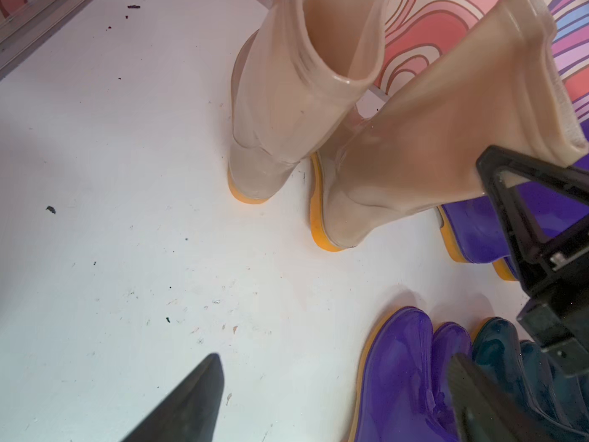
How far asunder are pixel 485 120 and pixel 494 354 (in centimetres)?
38.5

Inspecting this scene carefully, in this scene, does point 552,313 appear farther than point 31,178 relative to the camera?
No

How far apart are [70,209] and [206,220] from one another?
0.121 m

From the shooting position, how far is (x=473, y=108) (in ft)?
0.572

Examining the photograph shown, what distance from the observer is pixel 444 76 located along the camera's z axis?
0.187 metres

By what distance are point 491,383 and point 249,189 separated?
0.284 meters

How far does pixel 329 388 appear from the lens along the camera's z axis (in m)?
0.351

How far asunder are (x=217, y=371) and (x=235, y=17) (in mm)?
458

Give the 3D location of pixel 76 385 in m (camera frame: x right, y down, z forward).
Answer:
(-0.188, 0.135, 0.285)

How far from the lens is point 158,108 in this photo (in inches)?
13.97

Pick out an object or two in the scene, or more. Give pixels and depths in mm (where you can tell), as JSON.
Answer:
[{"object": "held beige boot", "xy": [423, 150]}, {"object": "teal boots", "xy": [497, 346], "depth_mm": 400}]

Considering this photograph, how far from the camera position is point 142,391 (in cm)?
29.7

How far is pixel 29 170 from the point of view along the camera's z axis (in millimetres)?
306

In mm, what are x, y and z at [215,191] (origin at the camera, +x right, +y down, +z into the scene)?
(-91, -34, 356)

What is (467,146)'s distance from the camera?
17.9 cm

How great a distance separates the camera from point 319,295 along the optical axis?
37.2 centimetres

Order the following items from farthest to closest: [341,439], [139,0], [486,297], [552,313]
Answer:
[486,297], [139,0], [341,439], [552,313]

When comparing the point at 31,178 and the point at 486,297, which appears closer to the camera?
the point at 31,178
